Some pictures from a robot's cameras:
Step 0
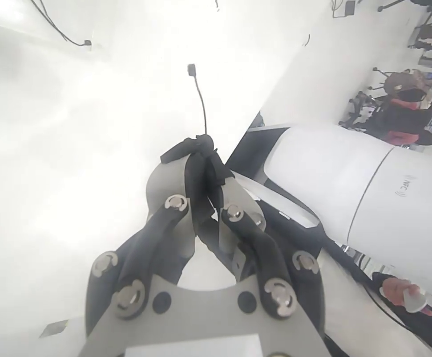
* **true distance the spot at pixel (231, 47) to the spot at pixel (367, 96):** 3982 mm
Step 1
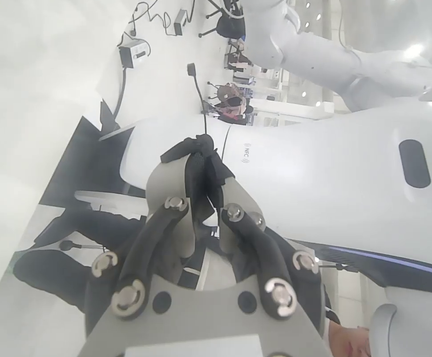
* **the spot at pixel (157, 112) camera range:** 2106 mm
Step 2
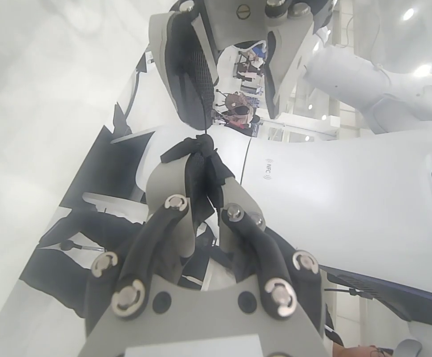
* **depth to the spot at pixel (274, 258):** 74 mm
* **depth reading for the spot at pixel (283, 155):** 352 mm
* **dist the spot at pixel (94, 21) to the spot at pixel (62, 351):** 2105 mm
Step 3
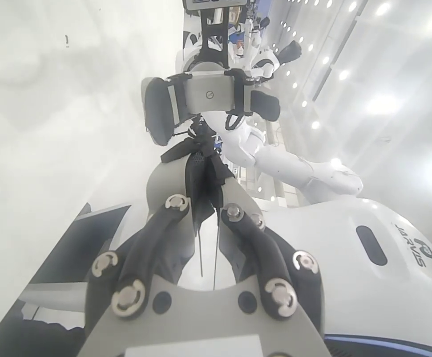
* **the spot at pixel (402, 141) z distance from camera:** 4082 mm
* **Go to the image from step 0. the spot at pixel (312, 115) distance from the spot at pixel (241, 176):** 2258 mm
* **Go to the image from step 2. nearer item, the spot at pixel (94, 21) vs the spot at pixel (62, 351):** the spot at pixel (94, 21)
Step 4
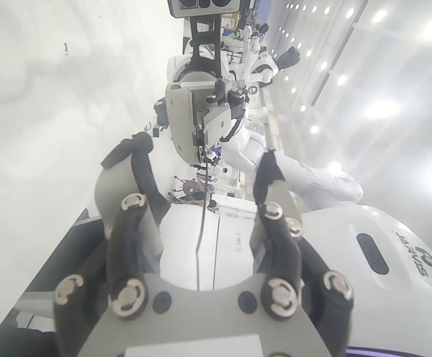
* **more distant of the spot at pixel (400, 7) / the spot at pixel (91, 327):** the spot at pixel (400, 7)
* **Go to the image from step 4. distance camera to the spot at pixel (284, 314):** 61 mm
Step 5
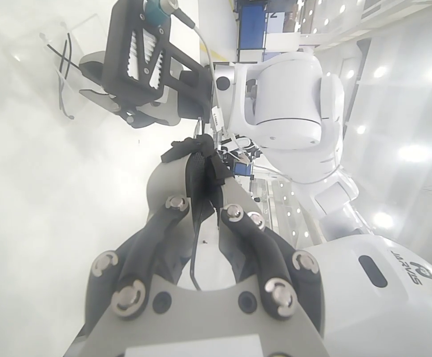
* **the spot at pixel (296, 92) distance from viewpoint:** 207 mm
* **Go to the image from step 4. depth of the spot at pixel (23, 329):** 698 mm
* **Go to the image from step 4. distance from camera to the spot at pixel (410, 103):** 3895 mm
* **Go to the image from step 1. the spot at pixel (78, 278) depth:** 820 mm
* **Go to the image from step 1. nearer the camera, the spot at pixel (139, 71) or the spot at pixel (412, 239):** the spot at pixel (412, 239)
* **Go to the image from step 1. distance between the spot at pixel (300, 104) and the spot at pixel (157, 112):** 3764 mm
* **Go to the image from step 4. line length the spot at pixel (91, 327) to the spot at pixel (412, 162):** 5514 mm
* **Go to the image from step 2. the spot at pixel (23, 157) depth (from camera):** 190 mm
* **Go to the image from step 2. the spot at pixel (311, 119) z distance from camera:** 4512 mm
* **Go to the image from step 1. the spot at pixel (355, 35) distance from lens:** 4338 mm
